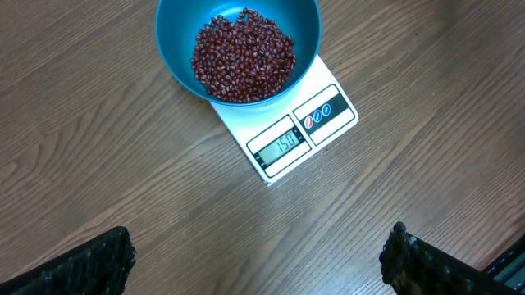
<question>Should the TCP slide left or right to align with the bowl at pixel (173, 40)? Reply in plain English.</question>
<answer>The side of the gripper that the bowl at pixel (173, 40) is on is the left.</answer>
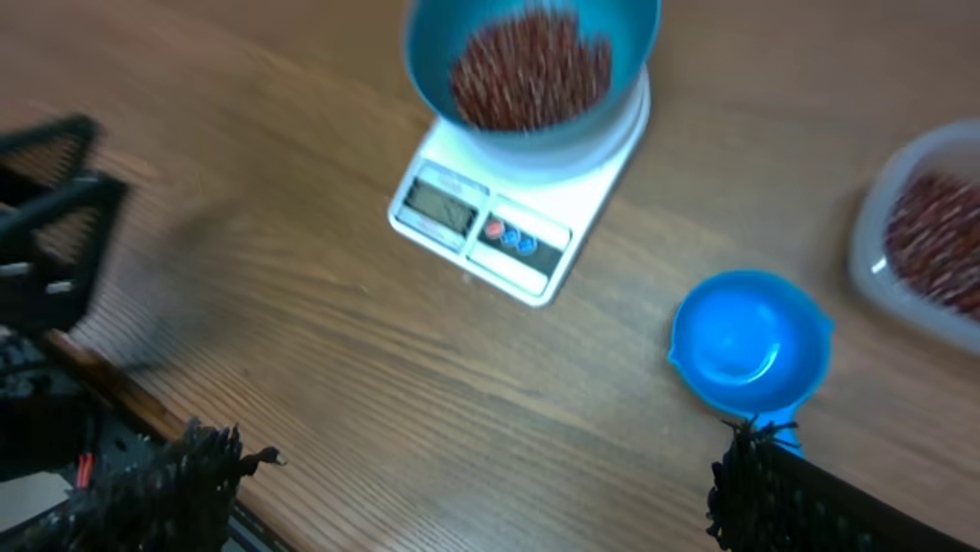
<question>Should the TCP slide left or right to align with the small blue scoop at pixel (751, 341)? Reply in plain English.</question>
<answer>The side of the gripper that the small blue scoop at pixel (751, 341) is on is the right.</answer>
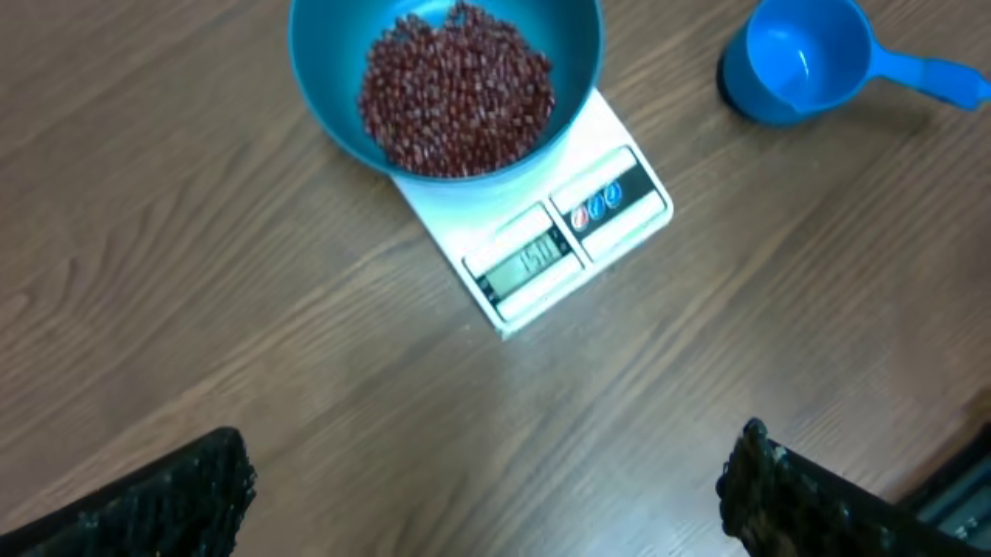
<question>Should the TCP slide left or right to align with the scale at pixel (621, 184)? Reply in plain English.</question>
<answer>The side of the gripper that the scale at pixel (621, 184) is on is the right.</answer>
